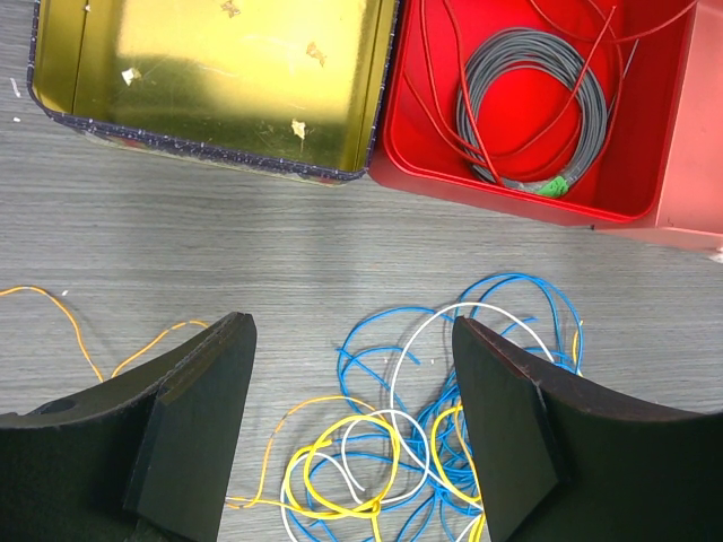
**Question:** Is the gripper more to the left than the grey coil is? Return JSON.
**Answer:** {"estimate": true}

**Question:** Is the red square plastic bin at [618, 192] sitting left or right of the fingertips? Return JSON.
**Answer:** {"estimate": "right"}

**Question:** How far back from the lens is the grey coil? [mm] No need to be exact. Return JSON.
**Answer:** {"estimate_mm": 308}

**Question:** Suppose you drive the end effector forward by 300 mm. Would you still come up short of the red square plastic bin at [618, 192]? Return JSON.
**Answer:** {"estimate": false}

